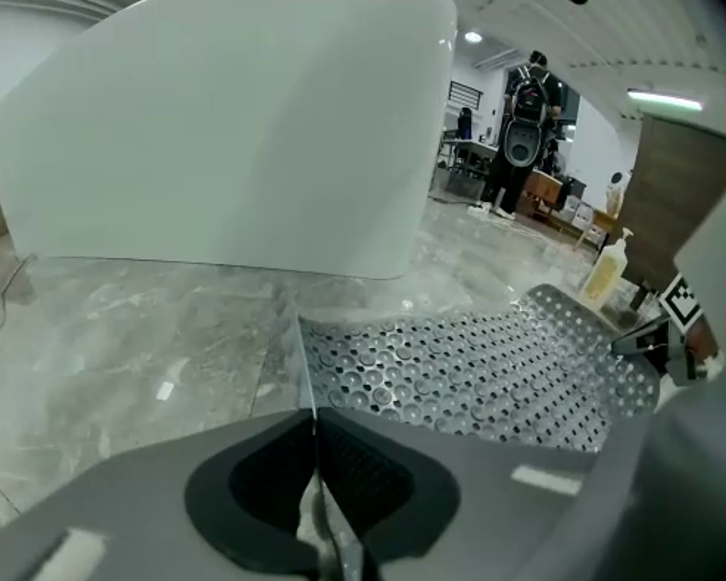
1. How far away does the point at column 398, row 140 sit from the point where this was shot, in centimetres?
Maybe 34.1 cm.
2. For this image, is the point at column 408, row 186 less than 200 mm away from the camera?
No
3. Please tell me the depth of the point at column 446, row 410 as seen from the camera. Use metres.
Looks like 0.245 m.
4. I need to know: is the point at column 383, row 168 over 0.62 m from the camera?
No
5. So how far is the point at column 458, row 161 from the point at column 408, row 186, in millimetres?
3573 mm
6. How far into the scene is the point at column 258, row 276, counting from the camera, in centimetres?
Roughly 40.4 cm from the viewpoint.
